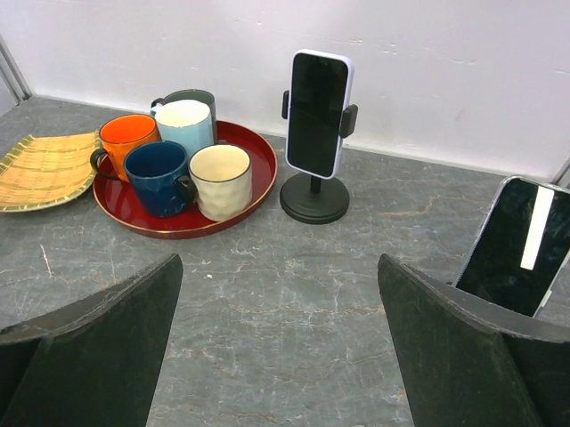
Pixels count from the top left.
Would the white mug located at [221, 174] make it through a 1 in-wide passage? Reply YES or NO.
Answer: NO.
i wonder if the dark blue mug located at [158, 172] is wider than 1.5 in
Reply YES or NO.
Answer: YES.
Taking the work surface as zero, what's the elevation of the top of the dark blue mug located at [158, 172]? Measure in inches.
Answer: 3.5 in.
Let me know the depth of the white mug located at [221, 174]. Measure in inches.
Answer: 18.7 in.
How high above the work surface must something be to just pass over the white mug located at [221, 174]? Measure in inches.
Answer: 3.5 in.
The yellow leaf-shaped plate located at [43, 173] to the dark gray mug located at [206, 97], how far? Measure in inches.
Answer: 12.2 in.
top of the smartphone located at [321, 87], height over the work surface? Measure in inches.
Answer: 9.5 in.
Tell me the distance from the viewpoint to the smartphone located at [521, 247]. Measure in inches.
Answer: 12.6 in.
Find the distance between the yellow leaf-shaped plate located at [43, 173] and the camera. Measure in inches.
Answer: 23.4 in.
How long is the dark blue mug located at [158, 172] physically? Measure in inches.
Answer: 4.5 in.
